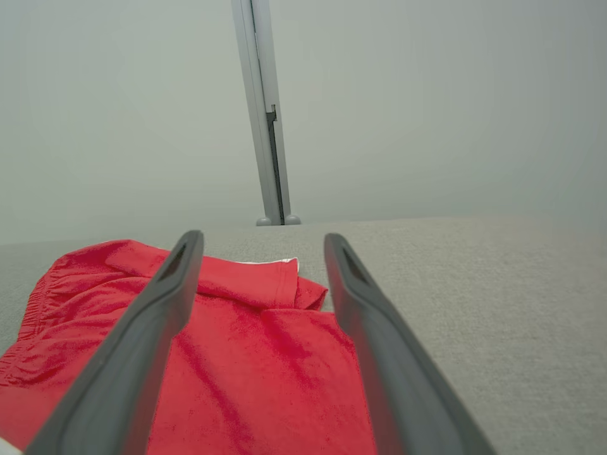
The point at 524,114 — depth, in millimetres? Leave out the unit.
618
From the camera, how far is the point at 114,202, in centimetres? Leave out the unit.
75.0
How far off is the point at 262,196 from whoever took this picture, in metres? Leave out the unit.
0.726
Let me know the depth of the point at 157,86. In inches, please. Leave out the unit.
24.2
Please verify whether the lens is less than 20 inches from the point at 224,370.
yep
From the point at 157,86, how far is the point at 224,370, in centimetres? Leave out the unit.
62.5
